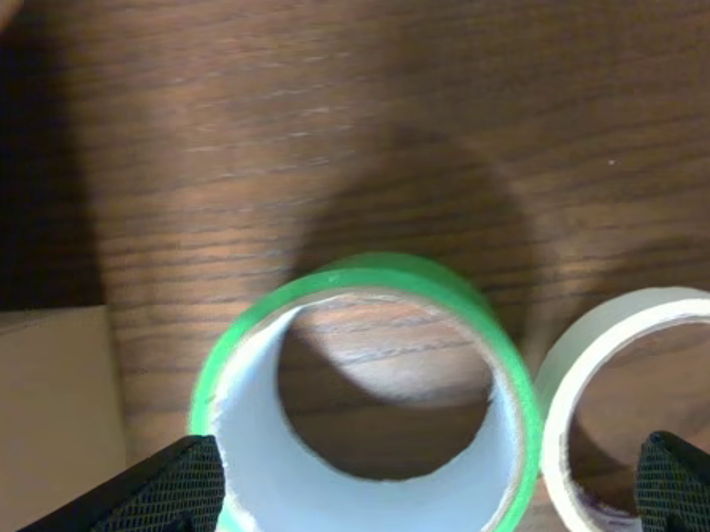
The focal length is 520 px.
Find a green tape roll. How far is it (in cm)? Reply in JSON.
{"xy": [315, 518], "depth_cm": 15.2}
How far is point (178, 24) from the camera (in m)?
0.164
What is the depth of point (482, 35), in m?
0.163
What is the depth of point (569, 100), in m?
0.165
